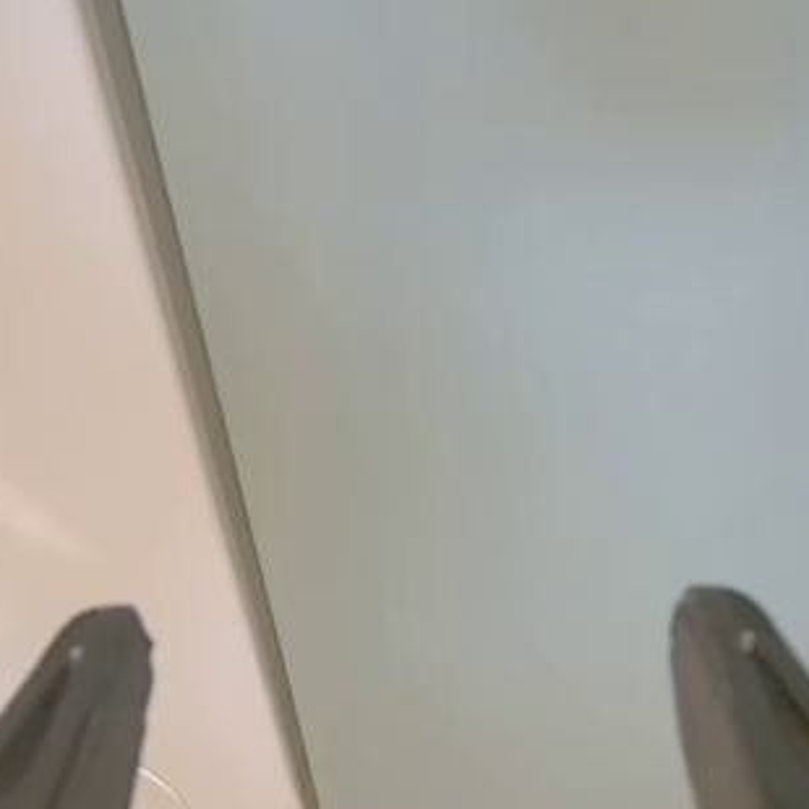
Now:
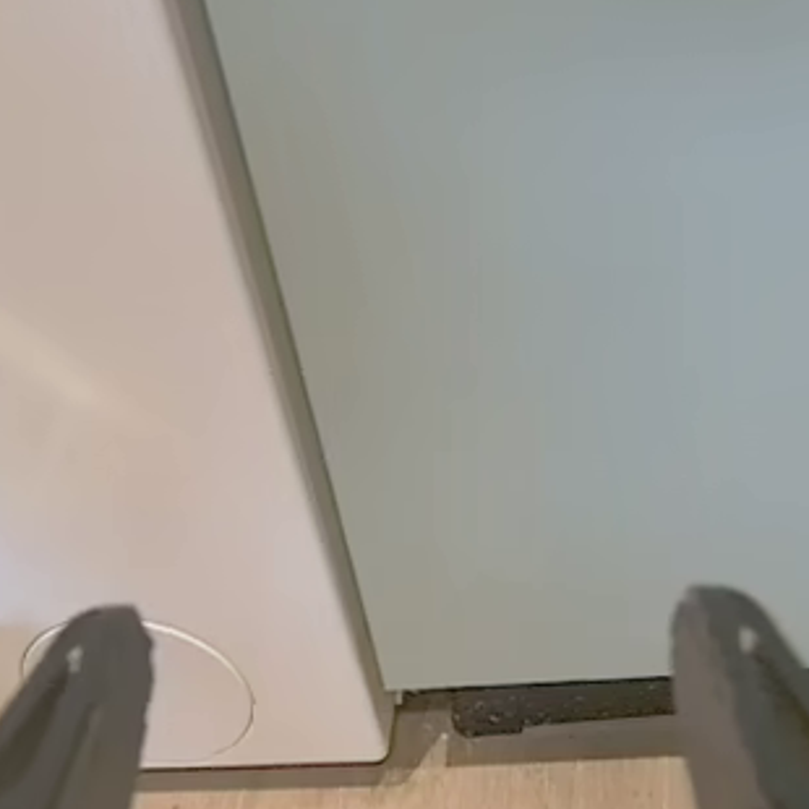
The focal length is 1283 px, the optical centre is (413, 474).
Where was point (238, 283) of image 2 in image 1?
[190, 432]
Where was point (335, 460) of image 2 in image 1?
[278, 598]
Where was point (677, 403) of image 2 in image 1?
[604, 554]
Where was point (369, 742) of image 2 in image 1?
out of view
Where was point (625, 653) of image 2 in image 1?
[555, 790]
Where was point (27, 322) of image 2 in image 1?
out of view
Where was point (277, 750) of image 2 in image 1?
out of view
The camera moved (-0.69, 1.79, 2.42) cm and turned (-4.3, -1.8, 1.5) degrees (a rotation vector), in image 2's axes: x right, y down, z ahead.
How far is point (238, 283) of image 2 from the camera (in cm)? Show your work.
Same point in image 1: (190, 432)
Lens distortion: small
Corrected for the turn = (190, 432) rotated by (4.3, 1.8, -1.5) degrees = (228, 341)
Shift in y = 341 − 283 = 58 px
Pixels from centre = 341 − 474 = -133 px
Depth = (focal length × move down − pixels from centre × move ahead) ÷ shift = (1283 × 1.79 − (-133) × 2.42) ÷ 58 = (2296.57 − (-321.86)) ÷ 58 = 2618.43 ÷ 58 = 45.1 cm
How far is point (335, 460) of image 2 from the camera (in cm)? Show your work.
Same point in image 1: (278, 598)
Lens distortion: small
Corrected for the turn = (278, 598) rotated by (4.3, 1.8, -1.5) degrees = (321, 504)
Shift in y = 504 − 460 = 44 px
Pixels from centre = 504 − 474 = 30 px
Depth = (focal length × move down − pixels from centre × move ahead) ÷ shift = (1283 × 1.79 − 30 × 2.42) ÷ 44 = (2296.57 − 72.6) ÷ 44 = 2223.97 ÷ 44 = 50.5 cm
